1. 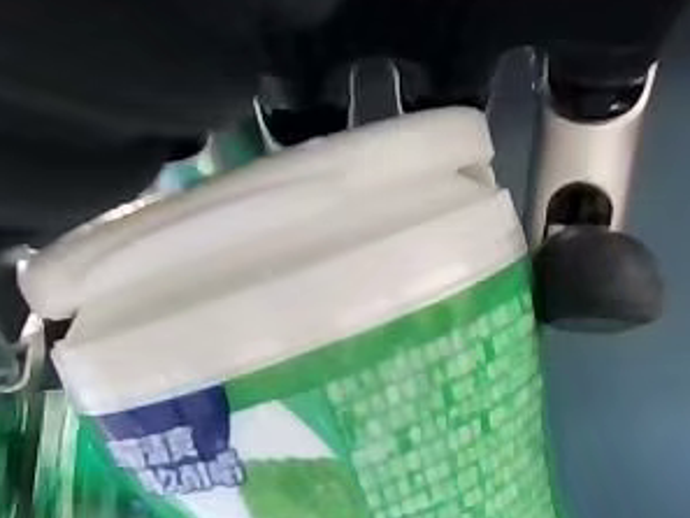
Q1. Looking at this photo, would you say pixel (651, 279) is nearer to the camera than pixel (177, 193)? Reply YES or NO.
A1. NO.

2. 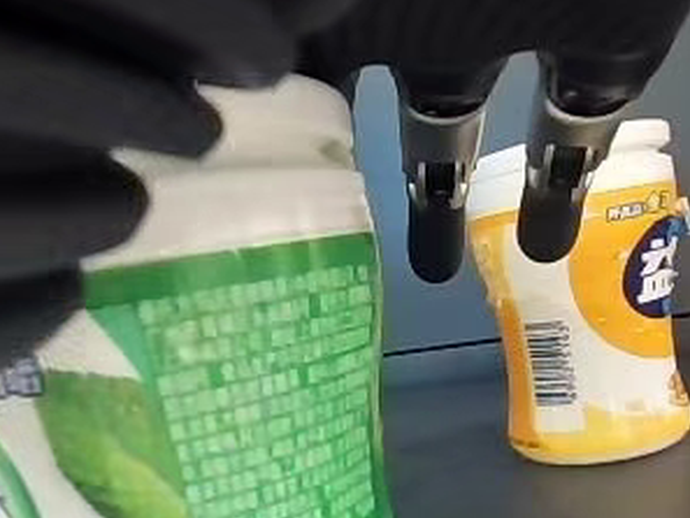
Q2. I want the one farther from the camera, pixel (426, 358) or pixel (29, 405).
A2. pixel (426, 358)

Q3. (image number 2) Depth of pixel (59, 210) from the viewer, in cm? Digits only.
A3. 6.7

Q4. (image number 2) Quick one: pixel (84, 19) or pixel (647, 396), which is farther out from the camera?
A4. pixel (647, 396)

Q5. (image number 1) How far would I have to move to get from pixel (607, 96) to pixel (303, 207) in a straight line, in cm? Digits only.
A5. 5.5

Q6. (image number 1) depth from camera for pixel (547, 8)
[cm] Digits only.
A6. 8.7

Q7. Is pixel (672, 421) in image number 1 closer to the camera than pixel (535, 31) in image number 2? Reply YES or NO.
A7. NO.

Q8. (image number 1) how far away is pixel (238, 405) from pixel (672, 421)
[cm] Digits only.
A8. 32.5

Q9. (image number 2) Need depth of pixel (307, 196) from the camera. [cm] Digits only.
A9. 9.8

